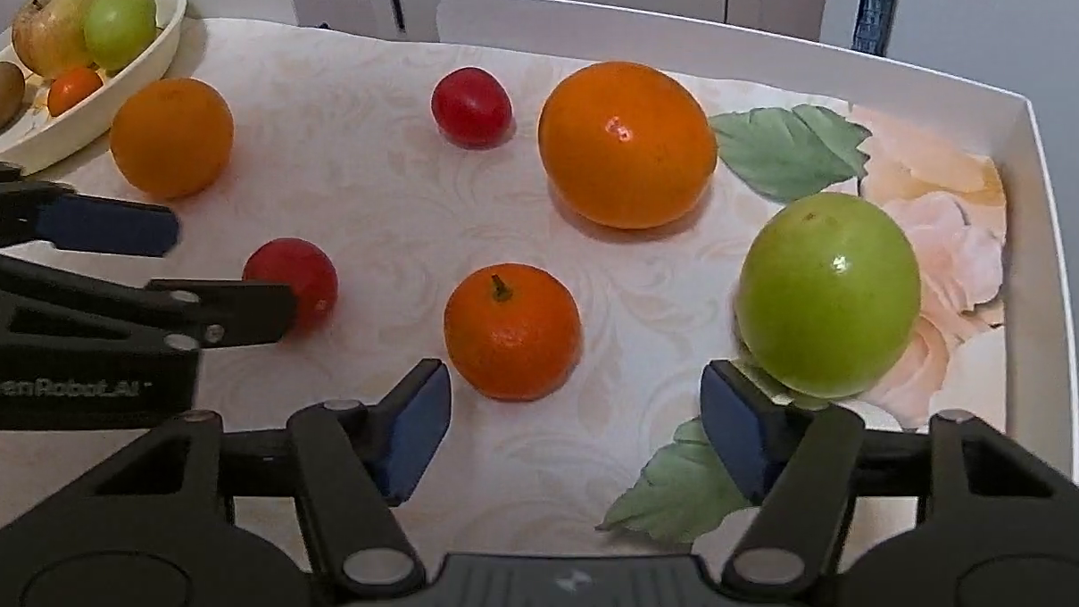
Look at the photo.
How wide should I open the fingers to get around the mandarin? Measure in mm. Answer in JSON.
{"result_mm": 38}

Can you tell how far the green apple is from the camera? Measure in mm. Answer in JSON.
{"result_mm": 154}

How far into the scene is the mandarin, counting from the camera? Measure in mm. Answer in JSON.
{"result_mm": 171}

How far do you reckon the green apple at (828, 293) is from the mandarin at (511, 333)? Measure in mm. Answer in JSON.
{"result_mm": 81}

